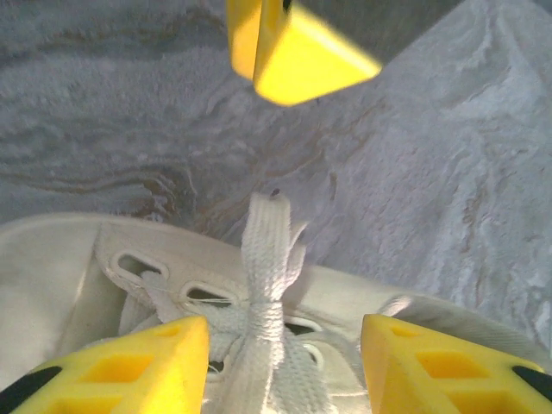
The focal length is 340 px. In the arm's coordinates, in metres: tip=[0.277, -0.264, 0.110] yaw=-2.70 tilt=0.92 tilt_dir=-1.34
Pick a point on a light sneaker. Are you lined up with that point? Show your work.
Light sneaker: at (286, 354)
Going straight down, the gripper lands at: (272, 338)
Error right in the picture ≈ 0.007 m
Error up in the picture ≈ -0.004 m
Picture right, in the arm's axes = (cos(yaw), sin(yaw)) = (cos(-2.70), sin(-2.70)) = (-0.904, -0.427)
Picture up, in the arm's axes = (-sin(yaw), cos(yaw)) = (0.427, -0.904)
Move = error right * picture right + error up * picture up = 0.007 * (-0.904, -0.427) + (-0.004) * (0.427, -0.904) = (-0.008, 0.001) m
New position = tip + move = (0.277, -0.264) + (-0.008, 0.001) = (0.269, -0.263) m
Distance to move = sqrt((-0.008)^2 + 0.001^2) = 0.008 m
Lined up (within 0.02 m)? 0.008 < 0.02, so yes
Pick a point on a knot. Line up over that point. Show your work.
Knot: at (265, 315)
Going straight down, the gripper lands at: (272, 338)
Error right in the picture ≈ -0.004 m
Error up in the picture ≈ 0.006 m
Picture right, in the arm's axes = (cos(yaw), sin(yaw)) = (cos(-2.70), sin(-2.70)) = (-0.904, -0.427)
Picture up, in the arm's axes = (-sin(yaw), cos(yaw)) = (0.427, -0.904)
Move = error right * picture right + error up * picture up = -0.004 * (-0.904, -0.427) + 0.006 * (0.427, -0.904) = (0.006, -0.004) m
New position = tip + move = (0.277, -0.264) + (0.006, -0.004) = (0.283, -0.268) m
Distance to move = sqrt(0.006^2 + (-0.004)^2) = 0.007 m
Lined up to begin with (within 0.02 m)? 0.007 < 0.02, so yes
